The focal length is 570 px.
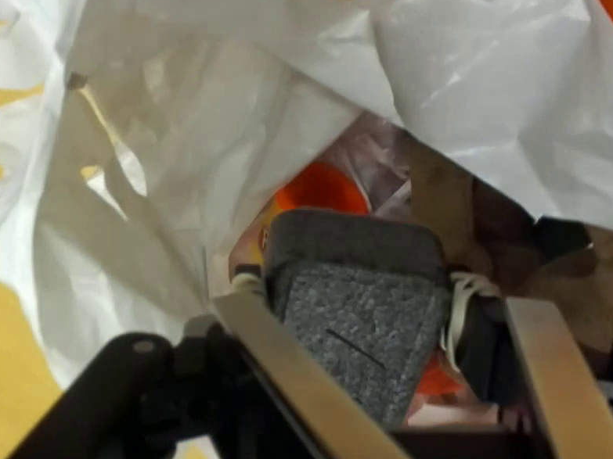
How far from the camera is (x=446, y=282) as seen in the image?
0.16 meters

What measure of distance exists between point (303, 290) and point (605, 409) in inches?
2.97

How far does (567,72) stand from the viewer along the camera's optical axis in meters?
0.19

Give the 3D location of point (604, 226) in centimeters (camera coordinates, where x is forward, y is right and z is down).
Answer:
(19.2, 9.3, -0.1)

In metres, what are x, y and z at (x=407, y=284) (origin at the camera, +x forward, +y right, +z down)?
(0.156, 0.026, 0.014)

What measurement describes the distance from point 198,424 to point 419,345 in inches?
2.83

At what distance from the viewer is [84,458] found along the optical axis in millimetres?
82

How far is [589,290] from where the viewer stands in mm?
197

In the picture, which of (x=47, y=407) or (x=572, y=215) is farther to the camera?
(x=47, y=407)

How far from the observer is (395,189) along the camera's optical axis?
29.3 cm

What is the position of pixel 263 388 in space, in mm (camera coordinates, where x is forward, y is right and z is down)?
(96, -7, 27)

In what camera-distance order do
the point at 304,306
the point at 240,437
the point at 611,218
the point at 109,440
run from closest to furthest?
the point at 109,440 < the point at 240,437 < the point at 304,306 < the point at 611,218

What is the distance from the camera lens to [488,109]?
0.20 metres

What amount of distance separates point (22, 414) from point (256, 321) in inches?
20.16

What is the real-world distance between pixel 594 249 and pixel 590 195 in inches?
0.86

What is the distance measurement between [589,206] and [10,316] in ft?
1.53

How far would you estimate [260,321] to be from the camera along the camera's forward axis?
0.413ft

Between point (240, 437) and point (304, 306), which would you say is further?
point (304, 306)

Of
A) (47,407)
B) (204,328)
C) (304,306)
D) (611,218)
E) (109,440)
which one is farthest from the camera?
(47,407)

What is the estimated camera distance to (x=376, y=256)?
15.9 cm

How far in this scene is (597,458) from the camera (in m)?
0.08

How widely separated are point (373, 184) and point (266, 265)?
0.15m
